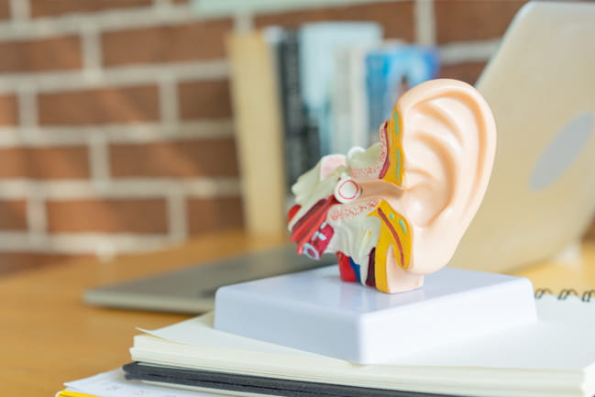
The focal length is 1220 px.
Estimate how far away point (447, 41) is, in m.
1.254
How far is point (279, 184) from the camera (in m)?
1.281
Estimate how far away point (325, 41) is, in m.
1.223
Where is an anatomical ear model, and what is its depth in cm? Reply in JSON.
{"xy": [400, 189], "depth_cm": 68.6}
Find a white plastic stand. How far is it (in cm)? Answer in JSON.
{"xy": [374, 313], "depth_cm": 66.4}
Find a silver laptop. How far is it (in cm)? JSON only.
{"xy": [201, 282], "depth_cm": 95.4}
